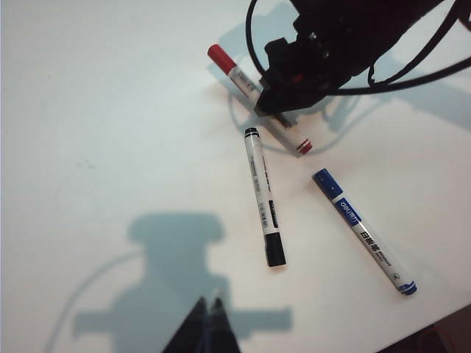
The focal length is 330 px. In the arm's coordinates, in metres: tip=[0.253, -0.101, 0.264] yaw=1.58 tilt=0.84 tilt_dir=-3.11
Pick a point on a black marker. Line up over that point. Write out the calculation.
Black marker: pixel (262, 195)
Spot straight below the gripper: (235, 297)
Gap right in the image ~ 0.025 m
Gap up in the image ~ 0.100 m
Image right, in the arm's axes = (cos(yaw), sin(yaw)) = (cos(1.58), sin(1.58)) = (-0.009, 1.000)
Image up, in the arm's axes = (-sin(yaw), cos(yaw)) = (-1.000, -0.009)
Move = gap right * image right + gap up * image up = 0.025 * (-0.009, 1.000) + 0.100 * (-1.000, -0.009) = (-0.100, 0.024) m
New position = tip + move = (0.253, -0.101) + (-0.100, 0.024) = (0.153, -0.077) m
Length of the move = sqrt((-0.100)**2 + 0.024**2) = 0.103 m
Lined up to begin with (within 0.02 m)? 0.103 >= 0.02, so no
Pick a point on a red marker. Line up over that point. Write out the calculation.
Red marker: pixel (229, 70)
Spot straight below the gripper: (235, 297)
Gap right in the image ~ -0.011 m
Gap up in the image ~ 0.218 m
Image right, in the arm's axes = (cos(yaw), sin(yaw)) = (cos(1.58), sin(1.58)) = (-0.009, 1.000)
Image up, in the arm's axes = (-sin(yaw), cos(yaw)) = (-1.000, -0.009)
Move = gap right * image right + gap up * image up = -0.011 * (-0.009, 1.000) + 0.218 * (-1.000, -0.009) = (-0.218, -0.013) m
New position = tip + move = (0.253, -0.101) + (-0.218, -0.013) = (0.035, -0.114) m
Length of the move = sqrt((-0.218)**2 + (-0.013)**2) = 0.218 m
Lined up to begin with (within 0.02 m)? 0.218 >= 0.02, so no
